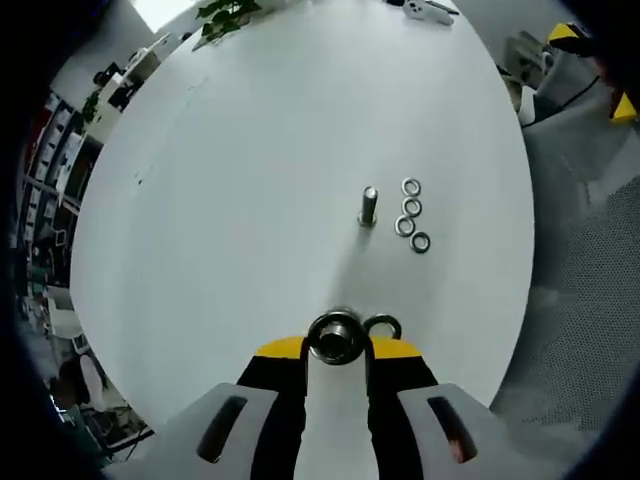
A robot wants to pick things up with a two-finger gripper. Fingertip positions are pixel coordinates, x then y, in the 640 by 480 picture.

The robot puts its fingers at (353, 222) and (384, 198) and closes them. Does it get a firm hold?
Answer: Yes

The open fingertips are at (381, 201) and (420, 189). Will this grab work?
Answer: No

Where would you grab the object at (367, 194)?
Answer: [[359, 240], [376, 181]]

